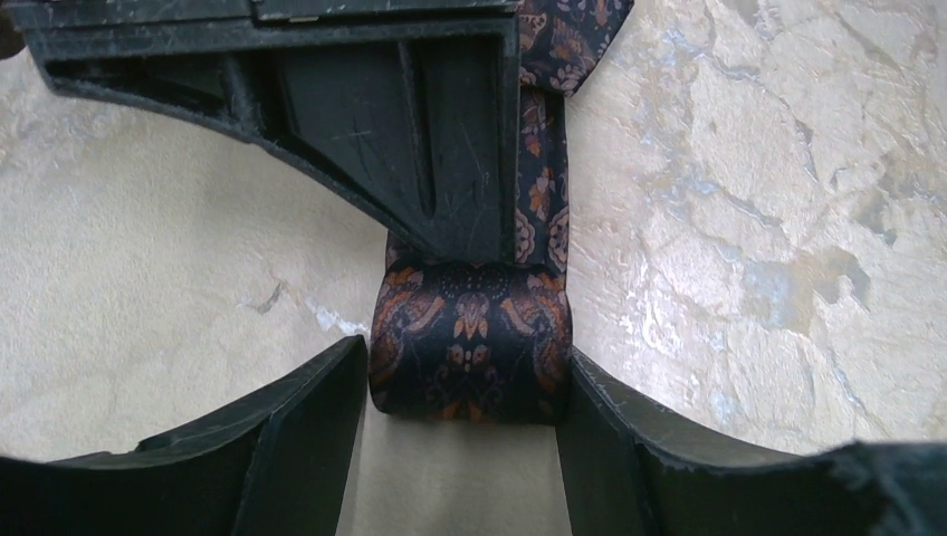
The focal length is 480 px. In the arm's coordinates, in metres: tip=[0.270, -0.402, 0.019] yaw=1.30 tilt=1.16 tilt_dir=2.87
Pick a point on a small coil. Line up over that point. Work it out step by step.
Small coil: pixel (469, 347)
Where the gripper would land: (455, 349)
Error right in the image ≈ 0.004 m
Error up in the image ≈ -0.003 m
Image right, in the arm's axes = (cos(yaw), sin(yaw)) = (cos(1.30), sin(1.30)) = (0.267, 0.964)
Image up, in the arm's axes = (-sin(yaw), cos(yaw)) = (-0.964, 0.267)
Move = error right × image right + error up × image up = 0.004 × (0.267, 0.964) + (-0.003) × (-0.964, 0.267) = (0.004, 0.003) m
Target = tip + move = (0.270, -0.402) + (0.004, 0.003) = (0.274, -0.399) m
Distance to move = √(0.004² + 0.003²) = 0.005 m
Lined up before the move (within 0.02 m)? 0.005 < 0.02, so yes
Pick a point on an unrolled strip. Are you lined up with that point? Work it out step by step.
Unrolled strip: pixel (542, 168)
Where the gripper would land: (455, 349)
Error right in the image ≈ 0.028 m
Error up in the image ≈ 0.062 m
Image right, in the arm's axes = (cos(yaw), sin(yaw)) = (cos(1.30), sin(1.30)) = (0.267, 0.964)
Image up, in the arm's axes = (-sin(yaw), cos(yaw)) = (-0.964, 0.267)
Move = error right × image right + error up × image up = 0.028 × (0.267, 0.964) + 0.062 × (-0.964, 0.267) = (-0.052, 0.044) m
Target = tip + move = (0.270, -0.402) + (-0.052, 0.044) = (0.218, -0.358) m
Distance to move = √((-0.052)² + 0.044²) = 0.068 m
Lined up (within 0.02 m)? 0.068 ≥ 0.02, so no
